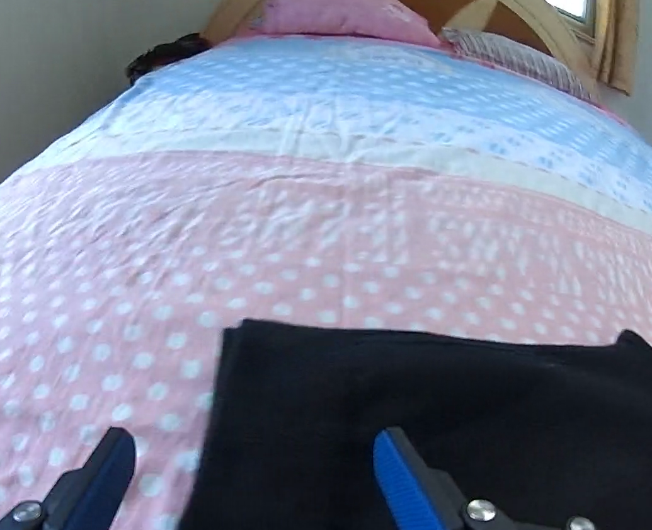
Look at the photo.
<question>What distance is there between the black fabric pants at [484, 470] and the spot at [26, 251]? Roughly is fine.</question>
<answer>Roughly 322 millimetres</answer>
<question>What distance is there between the spot at [138, 265] and the spot at [497, 104]? Roughly is fine.</question>
<answer>Roughly 715 millimetres</answer>
<question>What distance is there between the spot at [281, 99] and the spot at [271, 459]? Roughly is fine.</question>
<answer>Roughly 492 millimetres</answer>
<question>What distance is there between the spot at [334, 175] and the spot at [55, 55]? Roughly is fine.</question>
<answer>Roughly 1506 millimetres</answer>
<question>The black fabric pants at [484, 470]: less than 70 millimetres from camera?</question>
<answer>No</answer>
<question>How far does the spot at [334, 175] lie from the point of view of this shot? Roughly is fine.</question>
<answer>Roughly 332 millimetres</answer>
<question>Say which is more distant from the camera: the spot at [497, 104] or the spot at [55, 55].</question>
<answer>The spot at [55, 55]</answer>
